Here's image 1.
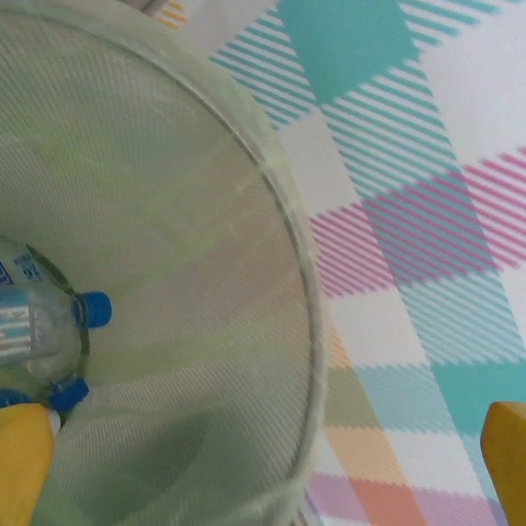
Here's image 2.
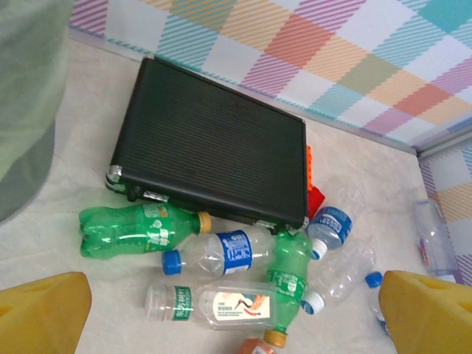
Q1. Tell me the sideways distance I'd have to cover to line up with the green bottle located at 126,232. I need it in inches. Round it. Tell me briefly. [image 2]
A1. 5 in left, approximately.

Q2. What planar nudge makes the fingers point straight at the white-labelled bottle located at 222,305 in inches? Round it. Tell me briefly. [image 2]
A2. Adjust 0 in left and 8 in down.

